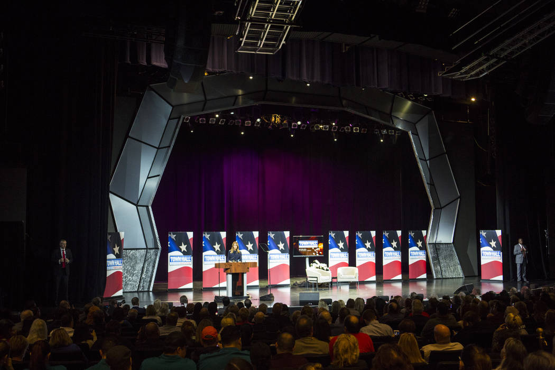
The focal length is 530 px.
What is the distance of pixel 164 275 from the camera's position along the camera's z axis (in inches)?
648

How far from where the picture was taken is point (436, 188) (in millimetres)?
17703

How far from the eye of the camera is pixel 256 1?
9266 mm

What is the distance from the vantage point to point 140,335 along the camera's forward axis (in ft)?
15.3

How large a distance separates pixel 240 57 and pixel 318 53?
2.11 m

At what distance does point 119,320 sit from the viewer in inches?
247

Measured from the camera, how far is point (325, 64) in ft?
44.8

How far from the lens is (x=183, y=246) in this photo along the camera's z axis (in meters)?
14.0

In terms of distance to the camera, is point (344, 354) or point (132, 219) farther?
point (132, 219)

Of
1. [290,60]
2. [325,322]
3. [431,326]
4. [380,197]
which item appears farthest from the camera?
[380,197]

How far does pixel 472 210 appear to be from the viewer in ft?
60.2

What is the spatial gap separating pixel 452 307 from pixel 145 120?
361 inches

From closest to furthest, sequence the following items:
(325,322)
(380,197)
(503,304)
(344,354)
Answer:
1. (344,354)
2. (325,322)
3. (503,304)
4. (380,197)

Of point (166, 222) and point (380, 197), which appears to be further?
point (380, 197)

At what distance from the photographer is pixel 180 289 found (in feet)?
46.6

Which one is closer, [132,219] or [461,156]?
[132,219]

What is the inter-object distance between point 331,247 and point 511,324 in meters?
11.4

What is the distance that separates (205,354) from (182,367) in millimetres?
174

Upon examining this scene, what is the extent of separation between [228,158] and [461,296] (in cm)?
1076

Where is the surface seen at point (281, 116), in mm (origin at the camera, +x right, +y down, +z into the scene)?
(143, -2198, 16797)

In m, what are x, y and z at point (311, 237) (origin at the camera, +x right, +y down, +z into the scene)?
(1.01, 1.59, 15.94)

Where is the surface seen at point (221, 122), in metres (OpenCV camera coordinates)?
(-1.68, -1.89, 15.92)

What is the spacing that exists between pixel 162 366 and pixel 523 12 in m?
10.1
